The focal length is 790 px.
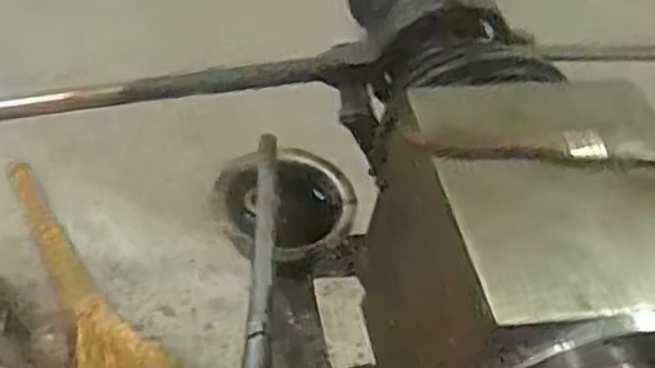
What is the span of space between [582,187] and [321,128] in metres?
1.188

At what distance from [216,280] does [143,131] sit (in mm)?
366

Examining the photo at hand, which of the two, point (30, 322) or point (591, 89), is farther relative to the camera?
point (30, 322)

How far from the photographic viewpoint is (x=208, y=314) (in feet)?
5.252

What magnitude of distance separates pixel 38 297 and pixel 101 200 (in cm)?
28.7

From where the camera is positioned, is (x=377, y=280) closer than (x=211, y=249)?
Yes

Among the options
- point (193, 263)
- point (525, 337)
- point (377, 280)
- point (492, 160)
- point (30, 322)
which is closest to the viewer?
point (525, 337)

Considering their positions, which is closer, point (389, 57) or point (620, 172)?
point (620, 172)

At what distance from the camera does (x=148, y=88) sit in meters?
0.608

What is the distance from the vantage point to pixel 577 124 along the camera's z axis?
0.491m

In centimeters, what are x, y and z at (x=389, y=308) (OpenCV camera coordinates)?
(4.3, 8.8, 56.4)

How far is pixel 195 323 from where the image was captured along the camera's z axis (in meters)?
1.600

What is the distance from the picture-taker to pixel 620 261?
430 mm

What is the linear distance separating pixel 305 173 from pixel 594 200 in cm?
38.0

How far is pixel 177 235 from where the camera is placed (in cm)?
168.8

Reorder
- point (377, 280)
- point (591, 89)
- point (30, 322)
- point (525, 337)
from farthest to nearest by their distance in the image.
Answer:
point (30, 322), point (377, 280), point (591, 89), point (525, 337)

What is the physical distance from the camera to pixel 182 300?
5.330 ft

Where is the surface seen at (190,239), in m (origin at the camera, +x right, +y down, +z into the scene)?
(-0.296, 0.119, 1.679)

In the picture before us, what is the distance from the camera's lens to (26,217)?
164.9cm

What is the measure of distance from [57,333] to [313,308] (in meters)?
0.881

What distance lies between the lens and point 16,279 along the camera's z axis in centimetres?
157.4

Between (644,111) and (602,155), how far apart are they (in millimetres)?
49

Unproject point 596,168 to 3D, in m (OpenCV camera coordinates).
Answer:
(0.155, -0.008, 0.472)
